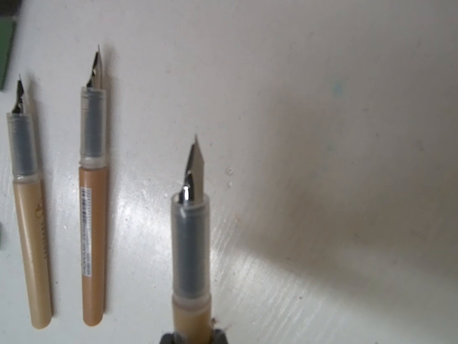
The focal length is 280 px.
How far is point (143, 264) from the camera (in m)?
0.140
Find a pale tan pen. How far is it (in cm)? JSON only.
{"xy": [199, 337], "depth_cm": 8.2}
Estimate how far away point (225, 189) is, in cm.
12.0
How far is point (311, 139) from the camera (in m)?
0.108
